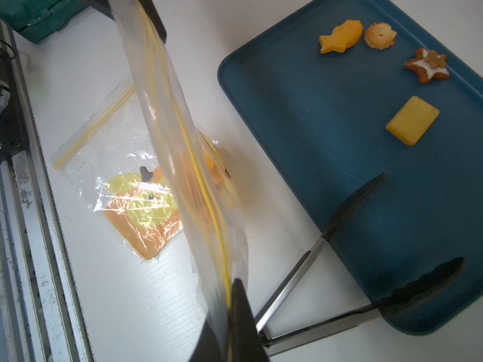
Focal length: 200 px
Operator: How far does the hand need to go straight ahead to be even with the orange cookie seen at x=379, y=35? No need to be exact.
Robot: 0.27 metres
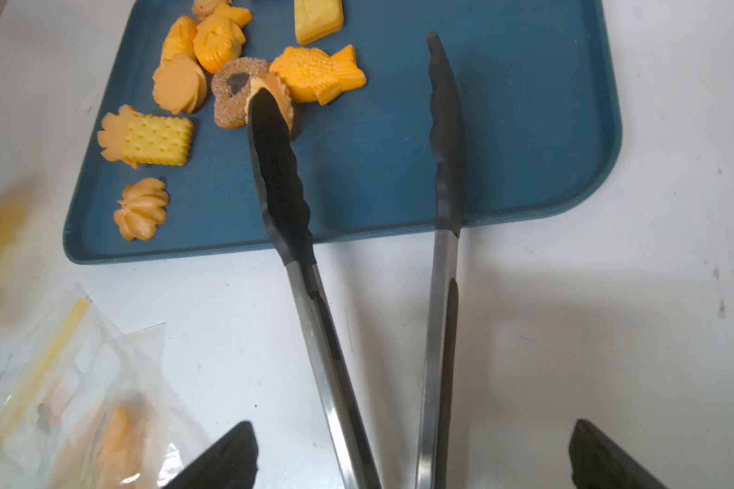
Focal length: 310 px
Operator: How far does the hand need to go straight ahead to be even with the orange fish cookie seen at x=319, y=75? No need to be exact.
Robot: 0.16 metres
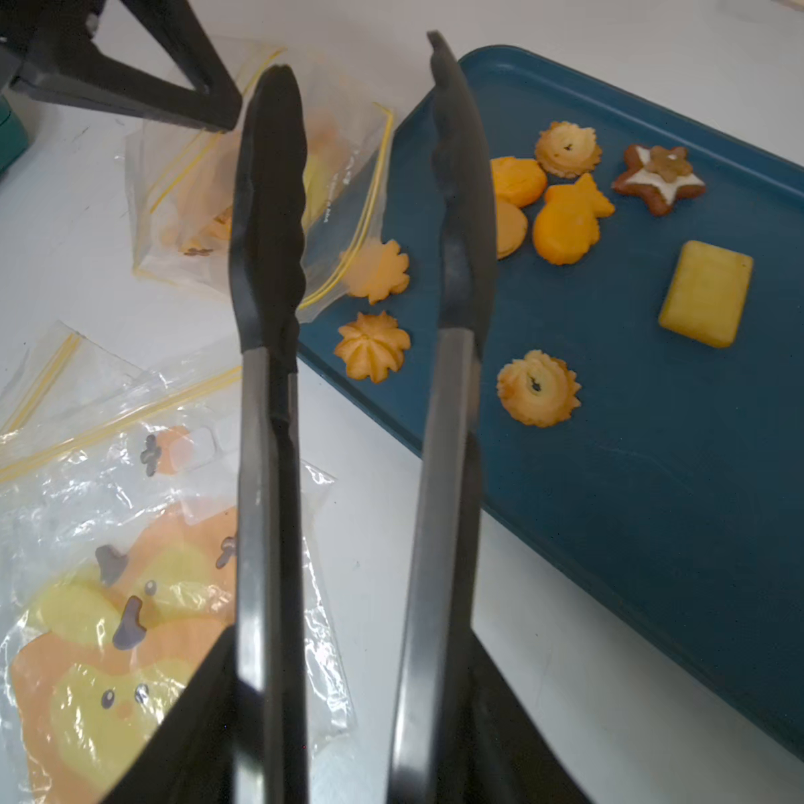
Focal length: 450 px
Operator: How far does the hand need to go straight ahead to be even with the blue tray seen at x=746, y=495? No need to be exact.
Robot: 0.12 metres
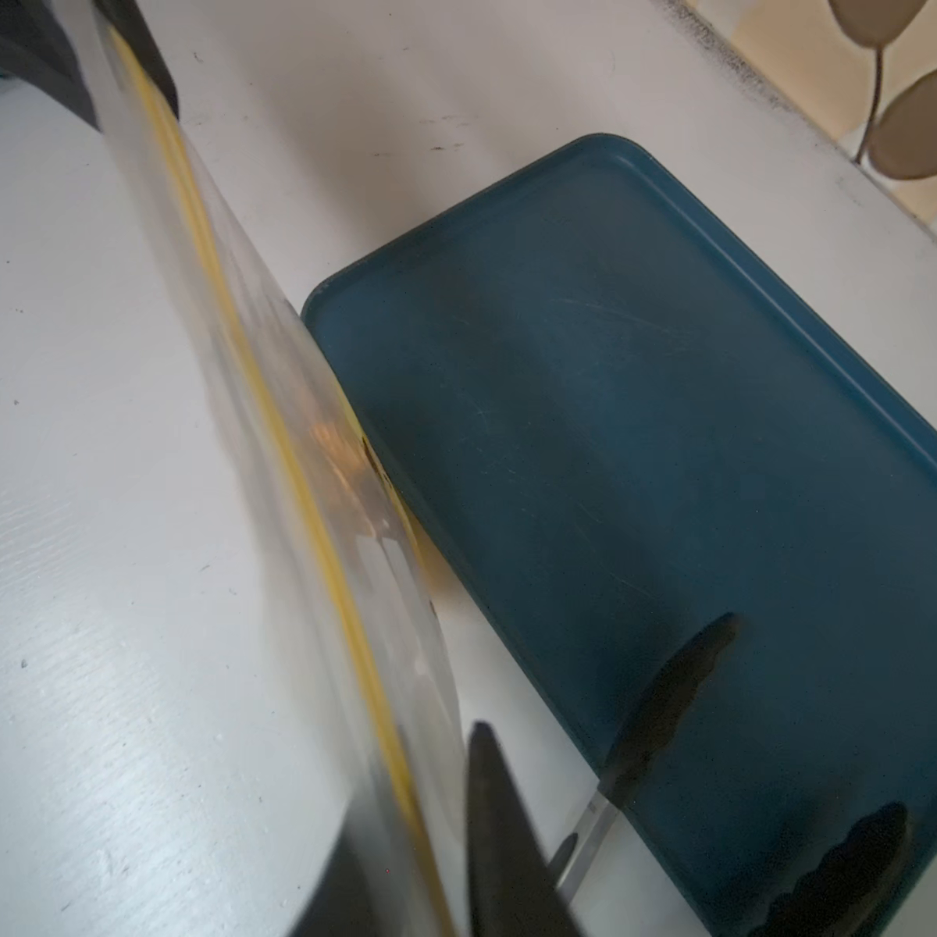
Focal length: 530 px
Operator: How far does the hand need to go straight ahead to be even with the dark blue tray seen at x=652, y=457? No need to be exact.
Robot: 0.20 metres
